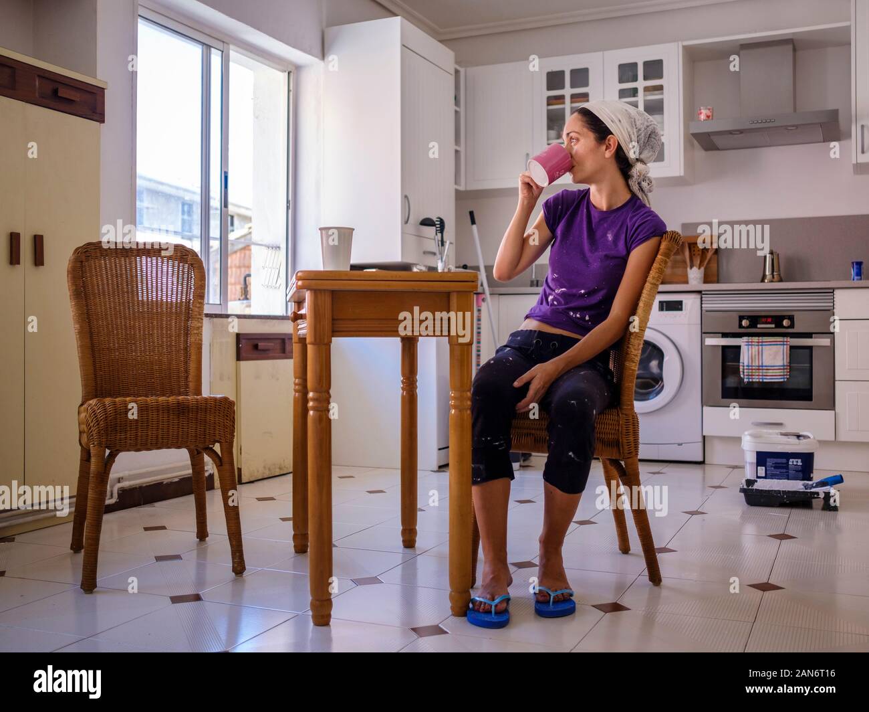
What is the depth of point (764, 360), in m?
4.242
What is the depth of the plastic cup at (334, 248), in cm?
224.8
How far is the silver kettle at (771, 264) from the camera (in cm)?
475.8
